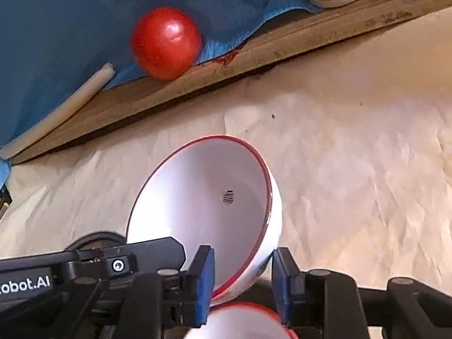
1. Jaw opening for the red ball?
Edge to edge, the red ball spans 6.8 centimetres.
